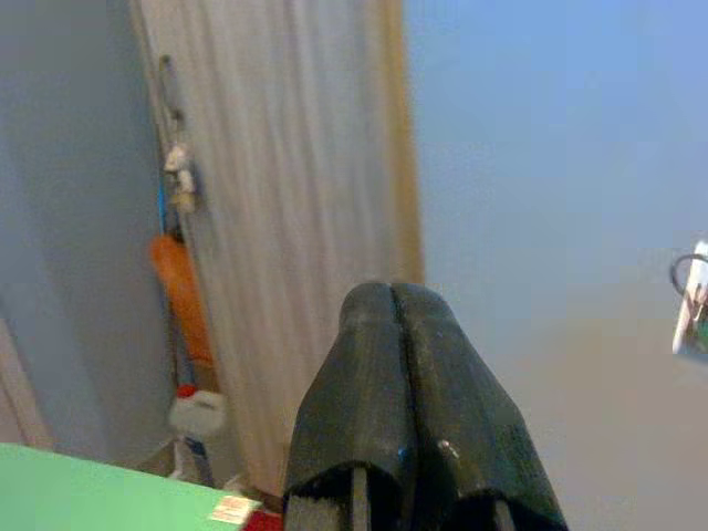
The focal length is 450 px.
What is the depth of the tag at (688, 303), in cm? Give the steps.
Real size ~ 8.6 cm
Endpoints: (688, 253), (688, 357)
Size in the image = 357 - 253 = 104 px
Distance from the camera = focal length * real size / size in the image = 450 * 8.6 / 104 = 37.2 cm
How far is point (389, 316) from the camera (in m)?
0.078
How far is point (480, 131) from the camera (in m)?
0.400
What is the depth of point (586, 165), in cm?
36.5
